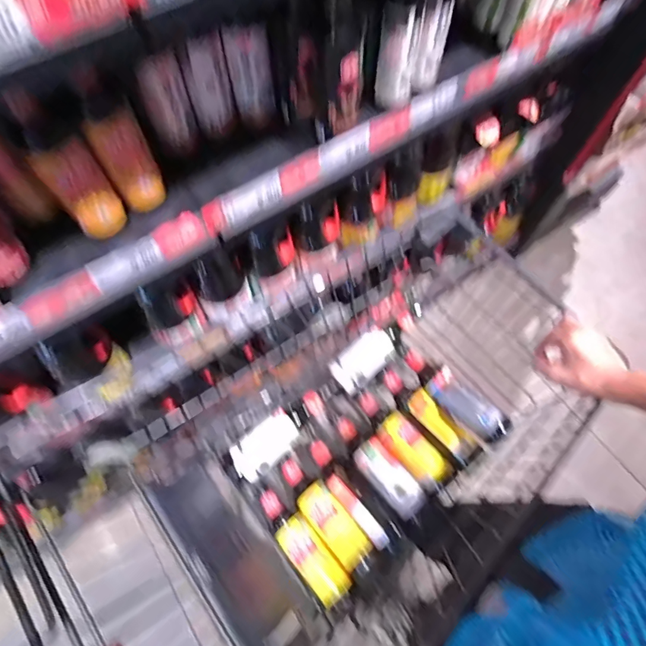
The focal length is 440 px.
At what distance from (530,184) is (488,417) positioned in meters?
0.734

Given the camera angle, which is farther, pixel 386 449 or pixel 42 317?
pixel 386 449

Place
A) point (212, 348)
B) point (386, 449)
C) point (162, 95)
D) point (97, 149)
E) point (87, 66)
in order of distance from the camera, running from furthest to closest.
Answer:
point (212, 348) > point (386, 449) > point (162, 95) > point (97, 149) > point (87, 66)

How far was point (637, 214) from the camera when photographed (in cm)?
160.1

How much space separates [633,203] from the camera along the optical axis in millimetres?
1606

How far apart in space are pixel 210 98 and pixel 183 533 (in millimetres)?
605

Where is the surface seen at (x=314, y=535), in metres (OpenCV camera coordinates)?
(-0.015, 0.380, 0.790)

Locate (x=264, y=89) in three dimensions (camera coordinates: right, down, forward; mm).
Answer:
(-83, -331, 627)

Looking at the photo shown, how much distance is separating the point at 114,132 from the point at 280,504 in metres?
0.658

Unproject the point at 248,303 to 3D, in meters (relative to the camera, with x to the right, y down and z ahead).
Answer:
(-0.148, -0.039, 0.874)

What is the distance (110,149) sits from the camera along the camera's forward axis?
1.705 ft

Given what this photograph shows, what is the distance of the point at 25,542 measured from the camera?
0.433m

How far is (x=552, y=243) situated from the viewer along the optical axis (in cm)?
152.3

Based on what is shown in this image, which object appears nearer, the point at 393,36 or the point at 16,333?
the point at 16,333

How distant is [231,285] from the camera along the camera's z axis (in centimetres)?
81.5

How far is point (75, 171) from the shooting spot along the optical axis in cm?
50.8

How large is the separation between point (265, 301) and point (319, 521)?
0.419m

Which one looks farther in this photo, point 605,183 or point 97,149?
point 605,183

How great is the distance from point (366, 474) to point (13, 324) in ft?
1.966

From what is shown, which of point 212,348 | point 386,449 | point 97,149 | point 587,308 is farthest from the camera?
point 587,308

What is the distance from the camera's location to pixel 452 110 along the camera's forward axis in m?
0.705

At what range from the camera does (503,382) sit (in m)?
0.865

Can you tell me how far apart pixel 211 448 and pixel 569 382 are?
0.644 metres
